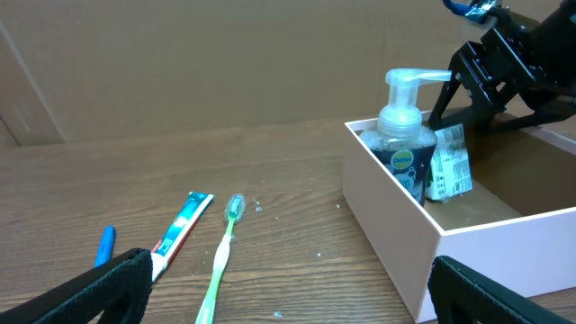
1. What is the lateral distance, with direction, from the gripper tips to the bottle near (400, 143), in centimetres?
11.5cm to the right or so.
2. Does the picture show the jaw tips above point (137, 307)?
Yes.
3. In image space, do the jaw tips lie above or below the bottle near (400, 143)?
In the photo, the jaw tips are below the bottle near (400, 143).
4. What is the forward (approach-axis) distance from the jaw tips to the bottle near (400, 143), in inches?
Roughly 8.2in ahead of the tips.
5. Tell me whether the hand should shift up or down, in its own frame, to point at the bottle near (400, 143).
The gripper should go down.
